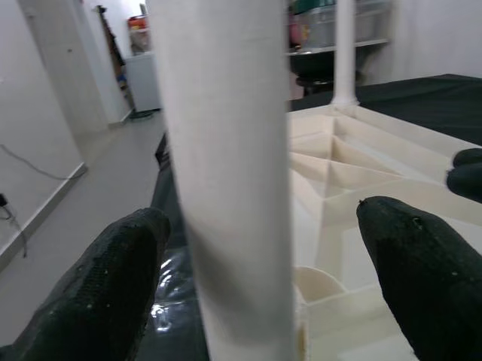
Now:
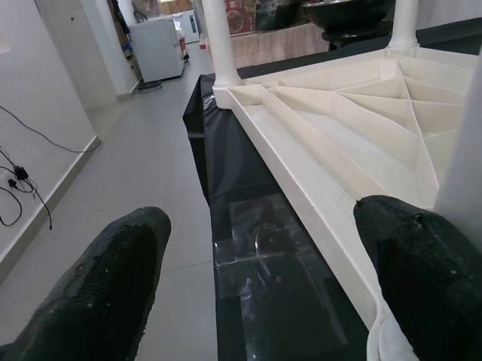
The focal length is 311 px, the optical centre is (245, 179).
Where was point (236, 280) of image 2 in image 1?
hidden
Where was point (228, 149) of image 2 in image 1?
[170, 197]
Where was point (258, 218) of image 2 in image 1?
[172, 267]
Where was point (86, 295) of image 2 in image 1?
on the gripper
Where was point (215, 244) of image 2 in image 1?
hidden
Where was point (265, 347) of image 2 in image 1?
out of view
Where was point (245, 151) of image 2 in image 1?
hidden
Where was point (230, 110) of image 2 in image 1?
hidden
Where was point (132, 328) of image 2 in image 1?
on the gripper
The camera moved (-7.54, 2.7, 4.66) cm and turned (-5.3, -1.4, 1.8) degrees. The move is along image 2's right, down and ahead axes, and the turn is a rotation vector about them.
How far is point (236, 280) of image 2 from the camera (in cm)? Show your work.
Match in image 1: hidden, so can't triangulate
Depth ≈ 21.6 cm
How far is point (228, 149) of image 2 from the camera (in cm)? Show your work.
Match in image 1: (170, 197)
Lens distortion: small
Corrected for the turn = (170, 197) rotated by (5.3, 1.4, -1.8) degrees = (178, 170)
Shift in x = 178 - 228 = -50 px
Pixels from centre = 178 - 245 = -67 px
Depth = (focal length × move right - pixels from centre × move ahead) / shift = (311 × (-7.54) - (-67) × 4.66) / (-50) = (-2344.94 - (-312.22)) / (-50) = -2032.72 / (-50) = 40.7 cm
